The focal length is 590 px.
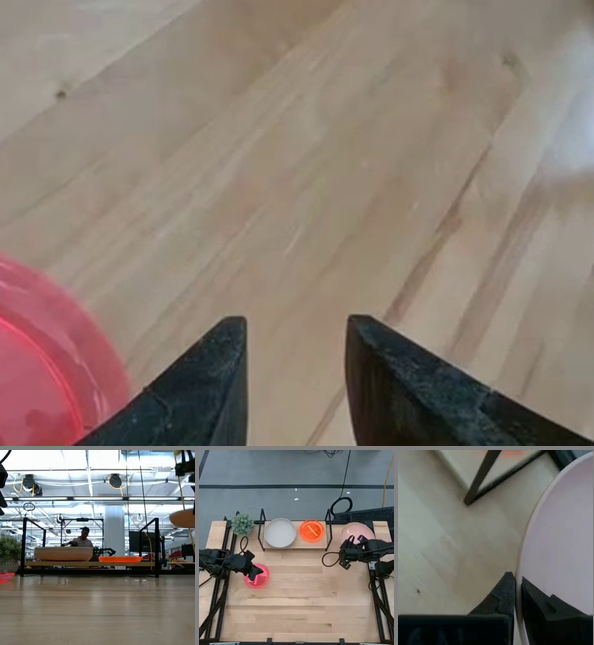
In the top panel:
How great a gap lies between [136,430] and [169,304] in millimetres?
185

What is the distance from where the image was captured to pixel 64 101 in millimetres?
234

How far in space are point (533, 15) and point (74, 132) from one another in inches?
16.48

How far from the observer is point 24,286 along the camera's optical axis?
0.679 feet

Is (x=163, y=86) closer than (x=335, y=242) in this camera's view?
Yes

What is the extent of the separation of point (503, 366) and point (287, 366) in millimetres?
168

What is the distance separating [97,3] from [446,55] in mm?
249

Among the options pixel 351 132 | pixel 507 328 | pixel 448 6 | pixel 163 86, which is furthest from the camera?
pixel 448 6

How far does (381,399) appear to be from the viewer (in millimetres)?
86

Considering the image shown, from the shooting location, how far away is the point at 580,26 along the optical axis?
563mm

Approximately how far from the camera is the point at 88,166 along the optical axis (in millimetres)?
235

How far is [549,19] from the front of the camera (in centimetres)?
52.9

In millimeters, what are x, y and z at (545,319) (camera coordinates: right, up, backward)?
(169, -66, -417)

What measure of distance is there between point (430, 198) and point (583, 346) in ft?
0.585

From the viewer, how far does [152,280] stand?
0.240 metres

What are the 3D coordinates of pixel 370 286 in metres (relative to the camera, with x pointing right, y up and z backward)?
(0.038, -0.034, -0.318)

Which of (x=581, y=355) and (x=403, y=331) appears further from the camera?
(x=581, y=355)

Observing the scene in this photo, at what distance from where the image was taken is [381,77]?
1.200 ft

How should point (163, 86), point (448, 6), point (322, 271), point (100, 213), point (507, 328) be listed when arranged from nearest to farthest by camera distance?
point (100, 213) < point (163, 86) < point (322, 271) < point (507, 328) < point (448, 6)

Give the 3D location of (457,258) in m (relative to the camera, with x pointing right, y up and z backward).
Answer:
(0.098, -0.022, -0.372)

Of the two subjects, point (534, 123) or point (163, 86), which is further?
point (534, 123)

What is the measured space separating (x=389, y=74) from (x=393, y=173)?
0.066 meters

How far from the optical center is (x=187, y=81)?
0.904 ft
